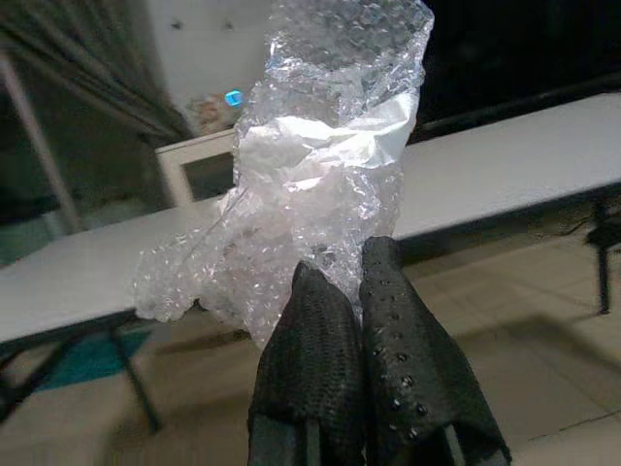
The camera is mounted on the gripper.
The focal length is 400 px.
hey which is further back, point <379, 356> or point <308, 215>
Point <308, 215> is further.

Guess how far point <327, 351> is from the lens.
Looks like 6.2 cm.

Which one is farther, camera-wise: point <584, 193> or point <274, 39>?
Point <584, 193>.

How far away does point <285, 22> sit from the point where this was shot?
Around 12.6 cm.

